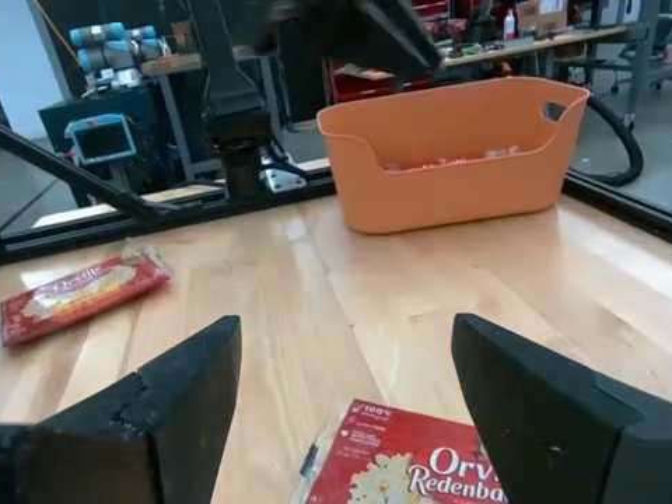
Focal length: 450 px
In the wrist camera image, does the basket at <444, 126> need to be moved right or left to be at the red popcorn bag at <52, 307>?

Left

Is the basket at <444, 126> more than 10cm wide from edge to edge?

Yes

Which way, up or down in the image, would the red popcorn bag at <52, 307> have to slide to end up at the basket at <444, 126>?

Up

